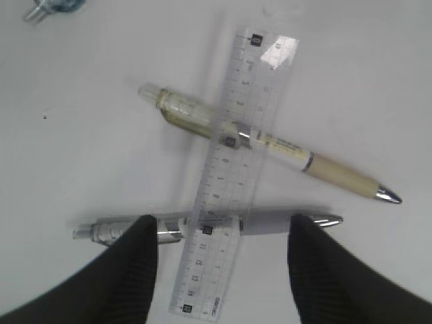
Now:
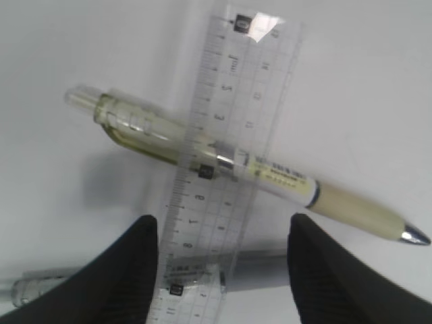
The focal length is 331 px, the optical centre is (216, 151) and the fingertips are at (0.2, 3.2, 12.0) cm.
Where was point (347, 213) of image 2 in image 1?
[333, 176]
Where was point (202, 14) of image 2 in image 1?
[229, 34]
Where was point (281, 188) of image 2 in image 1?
[284, 155]
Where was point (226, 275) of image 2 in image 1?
[244, 221]
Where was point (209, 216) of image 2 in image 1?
[232, 174]
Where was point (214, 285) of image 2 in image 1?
[235, 227]
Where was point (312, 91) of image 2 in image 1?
[306, 86]
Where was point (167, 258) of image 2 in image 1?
[202, 204]
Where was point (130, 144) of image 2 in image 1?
[179, 123]
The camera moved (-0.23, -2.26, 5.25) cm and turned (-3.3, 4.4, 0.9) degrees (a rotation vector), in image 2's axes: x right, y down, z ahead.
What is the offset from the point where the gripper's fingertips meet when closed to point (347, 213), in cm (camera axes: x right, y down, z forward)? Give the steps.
Same point in image 1: (333, 176)
Lens distortion: small
With the camera's turn undone = (333, 176) rotated by (3.3, -4.4, -0.9) degrees = (305, 155)
Shift in y = 155 - 213 = -58 px
Pixels from centre = 155 - 151 = 4 px
Depth = (focal length × move down - pixels from centre × move ahead) / shift = (331 × (-2.26) - 4 × 5.25) / (-58) = (-748.06 - 21) / (-58) = -769.06 / (-58) = 13.3 cm
Right of the camera = (x - centre x) × depth / focal length = (347 - 216) × 13.3 / 331 = 5.3 cm
Down from the camera = (y - centre y) × depth / focal length = (213 - 151) × 13.3 / 331 = 2.5 cm
Offset = (right, down, depth) - fingertips = (5.3, 2.5, 13.3) - (0.2, 3.2, 12.0) = (5.1, -0.7, 1.3) cm
Between the fingers? maybe
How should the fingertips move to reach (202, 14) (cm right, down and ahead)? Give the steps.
Same point in image 1: (229, 34)
Lens distortion: small
With the camera's turn undone = (229, 34) rotated by (3.3, -4.4, -0.9) degrees = (202, 12)
Shift in y = 12 - 14 = -2 px, too small to triangulate
Depth ≈ 11.2 cm
Right of the camera = (x - centre x) × depth / focal length = (202 - 216) × 11.2 / 331 = -0.5 cm
Down from the camera = (y - centre y) × depth / focal length = (14 - 151) × 11.2 / 331 = -4.6 cm
Offset = (right, down, depth) - fingertips = (-0.5, -4.6, 11.2) - (0.2, 3.2, 12.0) = (-0.7, -7.8, -0.8) cm
Between the fingers? no
